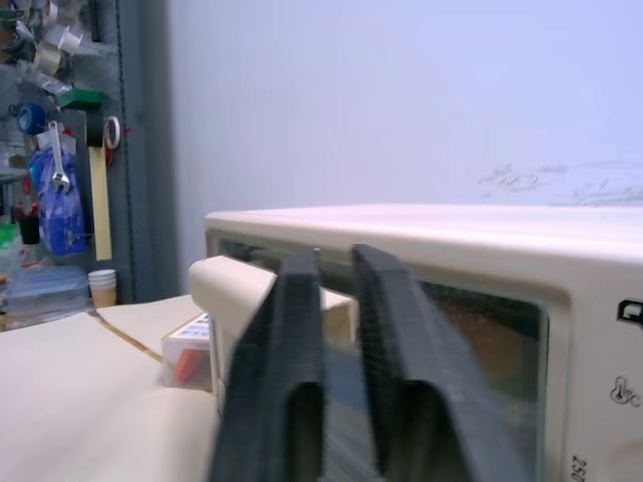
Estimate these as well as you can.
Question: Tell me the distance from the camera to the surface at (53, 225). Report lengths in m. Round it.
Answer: 1.06

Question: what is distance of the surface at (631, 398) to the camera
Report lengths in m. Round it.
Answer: 0.10

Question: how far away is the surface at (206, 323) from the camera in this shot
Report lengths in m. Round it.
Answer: 0.44

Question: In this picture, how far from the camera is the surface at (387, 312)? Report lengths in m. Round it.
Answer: 0.07

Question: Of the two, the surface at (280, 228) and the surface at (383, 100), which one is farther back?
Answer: surface at (383, 100)

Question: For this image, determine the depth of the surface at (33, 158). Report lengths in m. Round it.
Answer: 1.10

